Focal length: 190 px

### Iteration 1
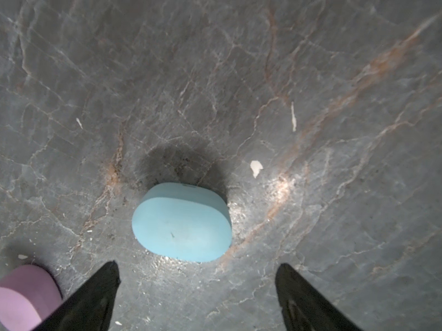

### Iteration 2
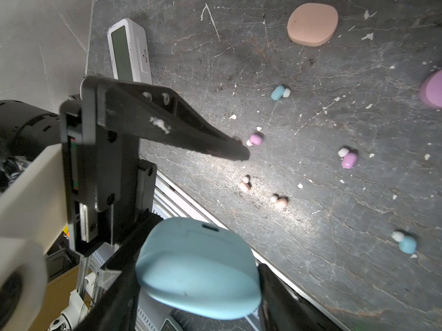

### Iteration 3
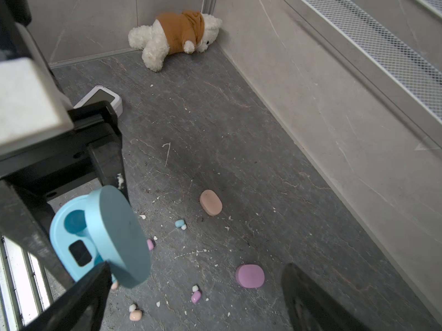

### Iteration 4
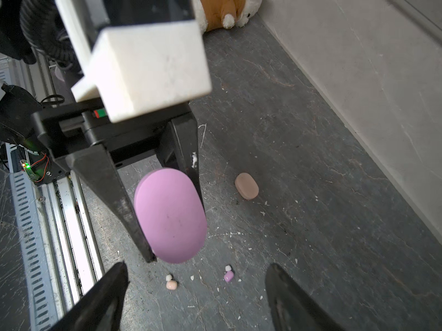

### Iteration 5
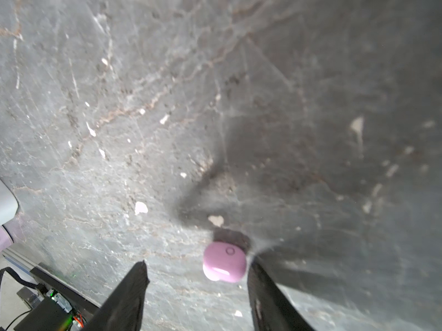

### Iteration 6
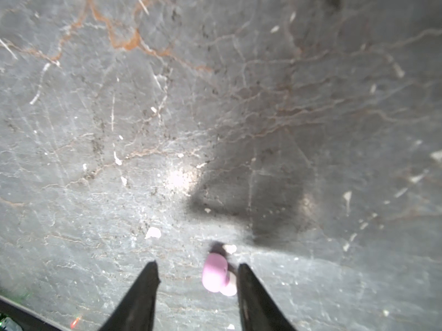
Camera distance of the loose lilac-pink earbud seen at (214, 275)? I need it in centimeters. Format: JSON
{"value_cm": 10.8}

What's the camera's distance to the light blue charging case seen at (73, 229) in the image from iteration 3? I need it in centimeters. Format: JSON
{"value_cm": 10.5}

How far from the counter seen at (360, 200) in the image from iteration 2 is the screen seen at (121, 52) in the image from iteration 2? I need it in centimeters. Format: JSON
{"value_cm": 50.7}

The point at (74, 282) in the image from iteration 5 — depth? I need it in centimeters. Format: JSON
{"value_cm": 24.8}

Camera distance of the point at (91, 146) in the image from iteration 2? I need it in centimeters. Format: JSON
{"value_cm": 9.1}

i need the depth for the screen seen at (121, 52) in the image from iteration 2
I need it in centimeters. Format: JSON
{"value_cm": 37.9}

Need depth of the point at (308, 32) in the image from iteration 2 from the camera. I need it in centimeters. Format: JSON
{"value_cm": 26.4}

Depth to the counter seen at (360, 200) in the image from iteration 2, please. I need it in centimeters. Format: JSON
{"value_cm": 29.8}

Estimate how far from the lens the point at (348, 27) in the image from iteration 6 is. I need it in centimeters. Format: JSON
{"value_cm": 6.9}

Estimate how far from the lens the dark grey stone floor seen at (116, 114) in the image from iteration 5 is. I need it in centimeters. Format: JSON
{"value_cm": 8.7}

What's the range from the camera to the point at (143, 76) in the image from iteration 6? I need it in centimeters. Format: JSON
{"value_cm": 8.5}

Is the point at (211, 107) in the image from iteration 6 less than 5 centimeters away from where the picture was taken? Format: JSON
{"value": false}

